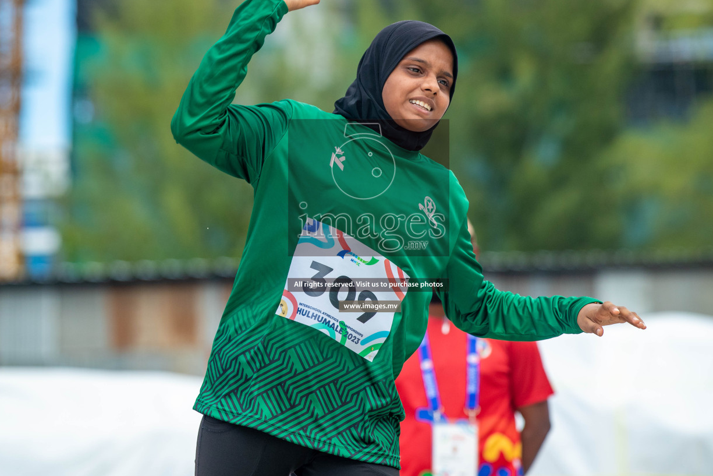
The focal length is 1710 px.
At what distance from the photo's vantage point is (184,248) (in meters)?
33.1

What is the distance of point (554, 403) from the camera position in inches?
375

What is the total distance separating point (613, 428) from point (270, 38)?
27.9m

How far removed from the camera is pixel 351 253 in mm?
3268

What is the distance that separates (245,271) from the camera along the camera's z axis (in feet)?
10.6

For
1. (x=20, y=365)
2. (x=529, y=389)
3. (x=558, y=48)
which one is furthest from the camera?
(x=558, y=48)

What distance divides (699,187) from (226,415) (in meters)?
31.8

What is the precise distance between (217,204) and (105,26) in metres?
7.46

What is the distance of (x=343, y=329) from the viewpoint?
322 centimetres

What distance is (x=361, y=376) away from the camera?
3.25m

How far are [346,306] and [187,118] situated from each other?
1.61 feet

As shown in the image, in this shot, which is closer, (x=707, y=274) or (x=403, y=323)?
(x=403, y=323)

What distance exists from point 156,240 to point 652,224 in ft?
36.8

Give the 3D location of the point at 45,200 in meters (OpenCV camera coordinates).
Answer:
(-7.21, -0.88, 39.64)

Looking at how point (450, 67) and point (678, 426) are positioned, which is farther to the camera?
point (678, 426)

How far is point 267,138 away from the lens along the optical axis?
10.7 ft

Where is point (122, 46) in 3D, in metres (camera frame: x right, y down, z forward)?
(-4.92, -4.03, 35.92)

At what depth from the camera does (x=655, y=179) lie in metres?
33.6

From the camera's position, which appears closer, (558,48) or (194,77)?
(194,77)

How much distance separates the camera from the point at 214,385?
3174mm

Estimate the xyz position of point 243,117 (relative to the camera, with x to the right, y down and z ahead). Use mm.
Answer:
(-212, -226, 3198)

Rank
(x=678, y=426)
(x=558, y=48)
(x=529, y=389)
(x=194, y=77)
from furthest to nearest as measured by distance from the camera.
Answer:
(x=558, y=48)
(x=678, y=426)
(x=529, y=389)
(x=194, y=77)

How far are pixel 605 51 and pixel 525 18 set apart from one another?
1.73m
